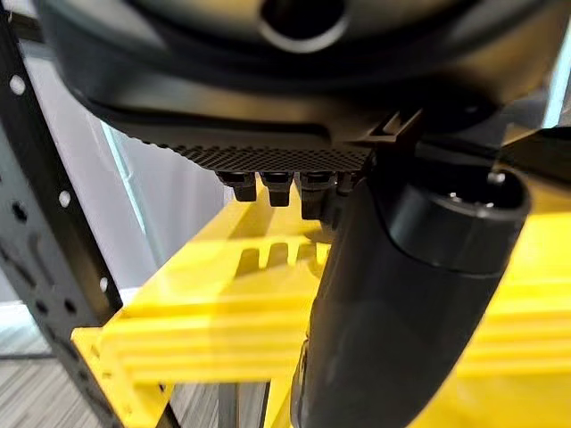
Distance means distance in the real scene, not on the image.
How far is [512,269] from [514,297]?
0.033m

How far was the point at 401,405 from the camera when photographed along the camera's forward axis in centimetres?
7.0

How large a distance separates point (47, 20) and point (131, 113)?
0.017 meters

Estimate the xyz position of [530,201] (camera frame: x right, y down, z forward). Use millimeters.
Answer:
(40, -4, 47)

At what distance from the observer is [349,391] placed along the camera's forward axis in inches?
2.84

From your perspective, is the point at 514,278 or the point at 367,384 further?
the point at 514,278

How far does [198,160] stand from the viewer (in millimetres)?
84

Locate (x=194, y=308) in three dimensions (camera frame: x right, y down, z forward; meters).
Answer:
(-0.073, 0.058, 0.188)

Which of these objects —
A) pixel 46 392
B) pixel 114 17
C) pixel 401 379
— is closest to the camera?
pixel 114 17

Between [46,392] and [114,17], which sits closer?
[114,17]

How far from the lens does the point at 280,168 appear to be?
9.0 cm

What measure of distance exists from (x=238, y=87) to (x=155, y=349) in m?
0.193

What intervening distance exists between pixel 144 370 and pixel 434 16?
0.241 m

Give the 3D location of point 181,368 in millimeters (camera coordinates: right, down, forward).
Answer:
(-82, 100, 188)

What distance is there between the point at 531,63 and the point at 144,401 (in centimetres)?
28.0

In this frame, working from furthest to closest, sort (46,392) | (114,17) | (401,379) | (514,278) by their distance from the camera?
1. (46,392)
2. (514,278)
3. (401,379)
4. (114,17)

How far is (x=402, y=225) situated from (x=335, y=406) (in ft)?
0.193

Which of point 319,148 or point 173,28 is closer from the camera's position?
point 173,28

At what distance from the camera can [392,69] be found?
0.044 m

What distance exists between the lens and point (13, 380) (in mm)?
833

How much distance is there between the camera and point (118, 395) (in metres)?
0.204

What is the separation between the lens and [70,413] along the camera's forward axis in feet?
2.385

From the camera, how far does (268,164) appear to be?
8.7cm
